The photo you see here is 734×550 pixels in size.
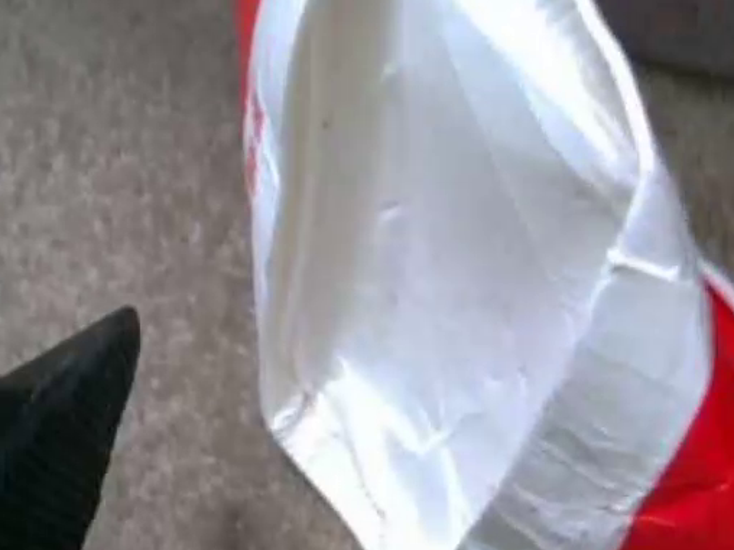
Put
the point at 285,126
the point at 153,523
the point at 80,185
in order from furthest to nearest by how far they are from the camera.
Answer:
the point at 80,185 → the point at 153,523 → the point at 285,126

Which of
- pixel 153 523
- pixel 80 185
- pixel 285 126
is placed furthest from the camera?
pixel 80 185

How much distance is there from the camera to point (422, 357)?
0.416ft

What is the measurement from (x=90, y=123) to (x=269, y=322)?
8.8cm

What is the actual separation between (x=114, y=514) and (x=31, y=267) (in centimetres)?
5.6

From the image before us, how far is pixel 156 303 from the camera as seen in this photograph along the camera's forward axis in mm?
174

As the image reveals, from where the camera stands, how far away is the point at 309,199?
0.129 meters

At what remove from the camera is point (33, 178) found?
190 millimetres

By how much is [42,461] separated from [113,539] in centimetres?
6.9

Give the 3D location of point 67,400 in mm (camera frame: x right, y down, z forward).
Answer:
(-40, 13, 96)

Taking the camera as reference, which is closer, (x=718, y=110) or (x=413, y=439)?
(x=413, y=439)

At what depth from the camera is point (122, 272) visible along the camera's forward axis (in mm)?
178

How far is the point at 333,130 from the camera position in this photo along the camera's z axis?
0.123 m

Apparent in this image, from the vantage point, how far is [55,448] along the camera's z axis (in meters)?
0.092

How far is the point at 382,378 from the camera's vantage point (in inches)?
5.32

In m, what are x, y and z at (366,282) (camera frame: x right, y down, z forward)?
(0.000, 0.001, 0.132)

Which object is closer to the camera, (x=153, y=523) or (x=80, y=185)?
(x=153, y=523)

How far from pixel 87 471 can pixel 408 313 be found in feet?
0.186

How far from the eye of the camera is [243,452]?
15.8cm

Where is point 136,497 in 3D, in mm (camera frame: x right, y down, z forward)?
(-51, 37, 155)

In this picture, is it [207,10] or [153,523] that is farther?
[207,10]

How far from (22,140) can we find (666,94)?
175 mm

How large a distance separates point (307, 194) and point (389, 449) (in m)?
0.040
